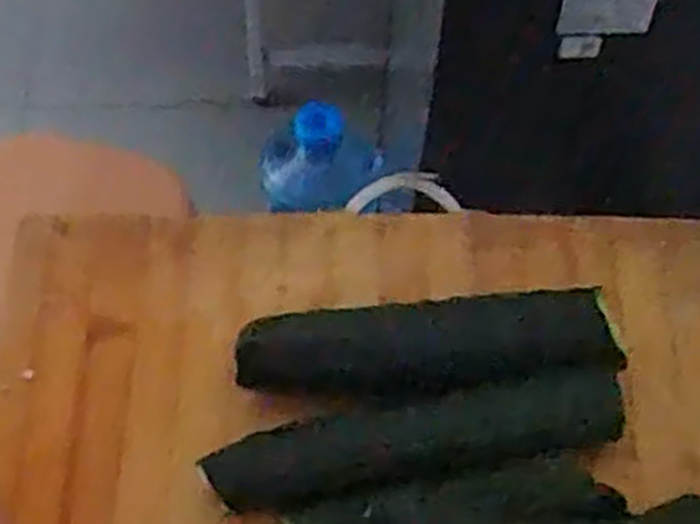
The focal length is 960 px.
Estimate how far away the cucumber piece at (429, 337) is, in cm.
41.4
